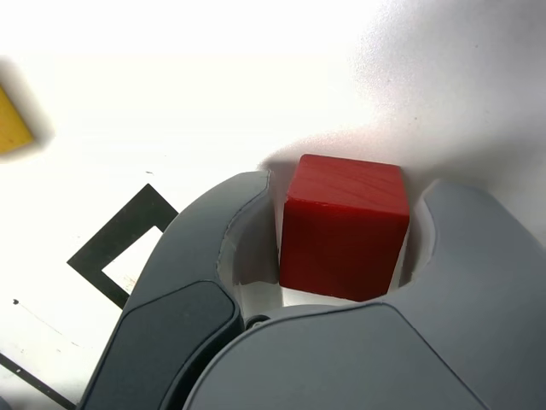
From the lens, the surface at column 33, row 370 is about 11.9 inches away.
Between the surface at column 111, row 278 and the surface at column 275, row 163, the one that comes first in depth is the surface at column 275, row 163.
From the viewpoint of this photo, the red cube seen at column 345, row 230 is 4.4 inches away.
